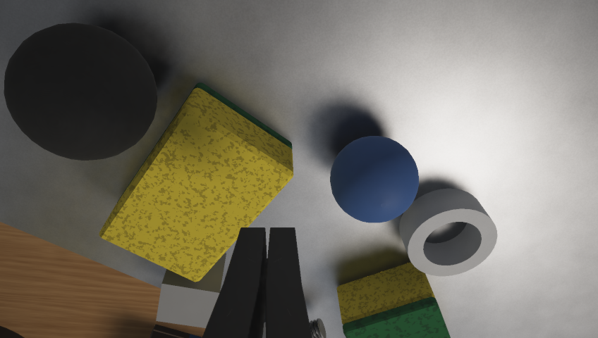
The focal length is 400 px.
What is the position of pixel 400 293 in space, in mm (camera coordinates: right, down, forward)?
(60, 73, 235)

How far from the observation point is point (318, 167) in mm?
214

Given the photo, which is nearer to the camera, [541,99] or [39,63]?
[39,63]

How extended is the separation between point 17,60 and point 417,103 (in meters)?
0.17

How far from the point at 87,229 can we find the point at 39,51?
12.4 centimetres

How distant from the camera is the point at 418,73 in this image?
7.46 inches

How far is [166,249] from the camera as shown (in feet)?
0.65

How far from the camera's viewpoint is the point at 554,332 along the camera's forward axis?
0.972ft

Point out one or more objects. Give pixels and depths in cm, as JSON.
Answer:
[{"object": "ball", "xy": [374, 179], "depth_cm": 17.3}, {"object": "sponge", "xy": [200, 186], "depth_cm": 18.0}, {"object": "block", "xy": [190, 297], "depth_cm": 21.8}]

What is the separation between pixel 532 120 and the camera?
20.4cm

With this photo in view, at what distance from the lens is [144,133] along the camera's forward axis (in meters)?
0.17

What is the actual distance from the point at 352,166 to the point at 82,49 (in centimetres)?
11.4

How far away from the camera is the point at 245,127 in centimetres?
18.1

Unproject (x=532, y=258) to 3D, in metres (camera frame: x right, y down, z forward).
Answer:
(0.149, 0.057, 0.255)

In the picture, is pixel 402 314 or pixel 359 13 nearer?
pixel 359 13

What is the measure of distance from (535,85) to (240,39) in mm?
143

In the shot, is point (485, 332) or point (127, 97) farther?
point (485, 332)

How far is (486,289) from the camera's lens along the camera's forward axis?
26.9 centimetres
